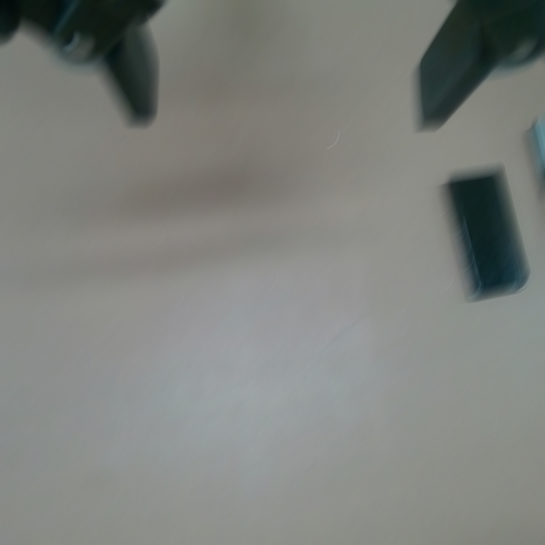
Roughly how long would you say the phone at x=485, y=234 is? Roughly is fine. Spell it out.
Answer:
One hundred fifty-seven millimetres.
